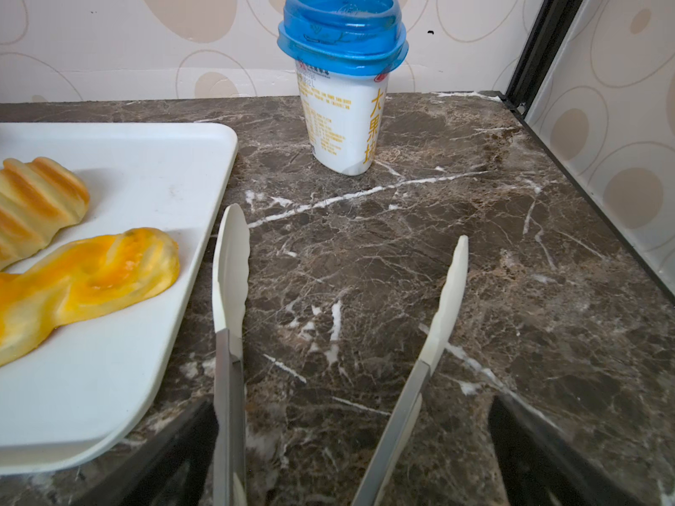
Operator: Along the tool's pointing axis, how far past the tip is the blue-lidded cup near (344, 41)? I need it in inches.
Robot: 6.4 inches
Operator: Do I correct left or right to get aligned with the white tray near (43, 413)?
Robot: Left
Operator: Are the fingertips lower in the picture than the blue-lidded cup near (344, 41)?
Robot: Yes
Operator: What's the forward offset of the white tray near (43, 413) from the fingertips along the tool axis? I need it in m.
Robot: 0.034 meters
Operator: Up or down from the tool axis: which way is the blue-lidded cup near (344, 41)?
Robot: Up
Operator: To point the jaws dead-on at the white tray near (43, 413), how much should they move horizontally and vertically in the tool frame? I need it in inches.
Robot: Left 6.2 inches, then down 1.9 inches
